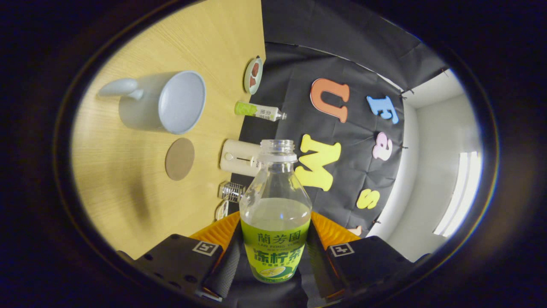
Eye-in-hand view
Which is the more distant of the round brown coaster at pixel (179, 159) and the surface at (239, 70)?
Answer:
The surface at (239, 70)
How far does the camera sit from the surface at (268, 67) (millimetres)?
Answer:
Around 659 mm
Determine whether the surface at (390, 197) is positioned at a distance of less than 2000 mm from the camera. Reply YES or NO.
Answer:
YES
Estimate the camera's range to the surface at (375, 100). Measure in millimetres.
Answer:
Around 781 mm
